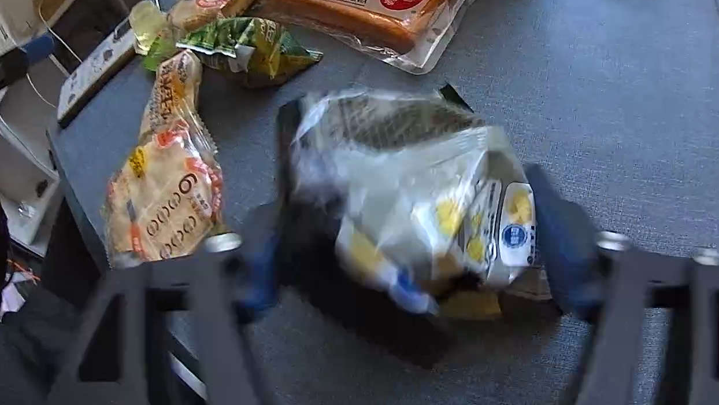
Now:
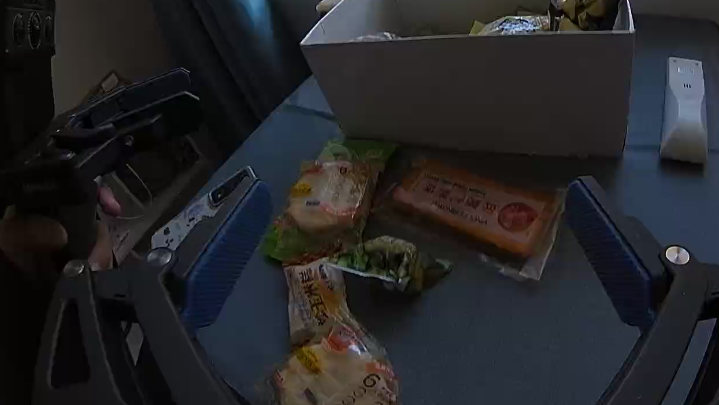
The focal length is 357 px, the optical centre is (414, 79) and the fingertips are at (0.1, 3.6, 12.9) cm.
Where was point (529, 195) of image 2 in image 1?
out of view
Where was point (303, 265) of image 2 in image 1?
[168, 59]
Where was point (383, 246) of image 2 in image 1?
[235, 19]
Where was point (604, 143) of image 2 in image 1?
out of view
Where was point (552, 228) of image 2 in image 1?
[449, 11]
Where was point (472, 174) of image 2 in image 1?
out of view
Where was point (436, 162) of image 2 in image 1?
out of view
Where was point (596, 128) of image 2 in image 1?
out of view
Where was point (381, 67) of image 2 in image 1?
out of view
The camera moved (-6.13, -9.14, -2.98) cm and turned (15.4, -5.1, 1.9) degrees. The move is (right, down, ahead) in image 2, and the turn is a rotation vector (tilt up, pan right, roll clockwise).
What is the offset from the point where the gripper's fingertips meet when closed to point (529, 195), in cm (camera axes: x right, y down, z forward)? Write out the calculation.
Same point in image 1: out of view, so can't triangulate
Estimated depth ≈ 24.7 cm
Right of the camera ≈ 8.6 cm
Down from the camera ≈ 8.7 cm
From the fingertips = (right, down, depth) - fingertips = (8.6, 8.7, 24.7) - (0.1, 3.6, 12.9) = (8.5, 5.1, 11.8) cm
Between the fingers? no
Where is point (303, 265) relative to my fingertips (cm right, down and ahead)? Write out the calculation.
Same point in image 1: (168, 59)
Lens distortion: too large to triangulate
Estimated depth ≈ 23.1 cm
Right of the camera ≈ -8.3 cm
Down from the camera ≈ 13.9 cm
From the fingertips = (right, down, depth) - fingertips = (-8.3, 13.9, 23.1) - (0.1, 3.6, 12.9) = (-8.4, 10.3, 10.2) cm
Between the fingers? no
